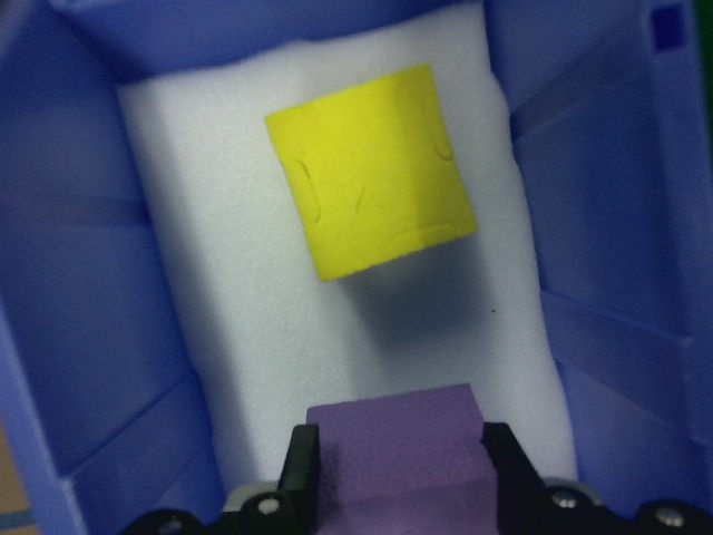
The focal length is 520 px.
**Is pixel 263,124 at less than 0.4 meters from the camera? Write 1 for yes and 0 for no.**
1

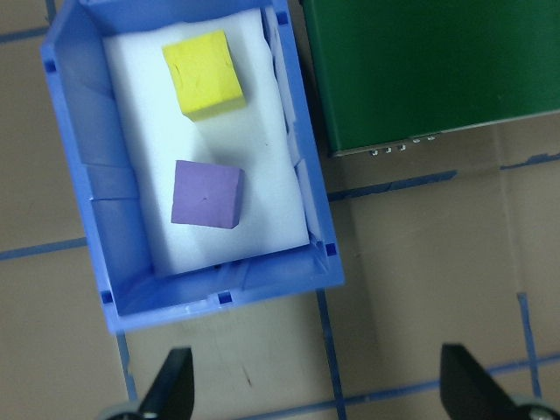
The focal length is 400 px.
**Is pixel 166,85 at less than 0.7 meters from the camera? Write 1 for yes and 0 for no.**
1

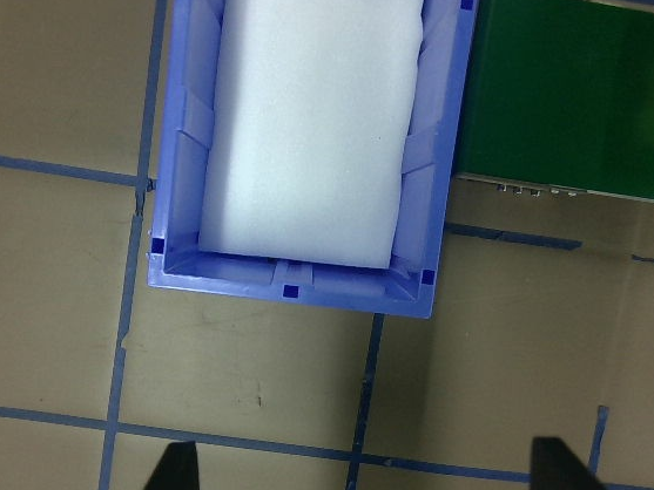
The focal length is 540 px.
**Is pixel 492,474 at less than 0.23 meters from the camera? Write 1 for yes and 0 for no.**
0

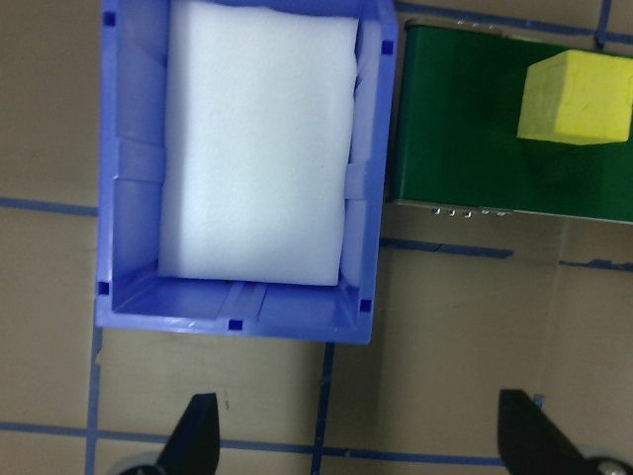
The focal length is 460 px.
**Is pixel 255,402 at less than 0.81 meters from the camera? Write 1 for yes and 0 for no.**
1

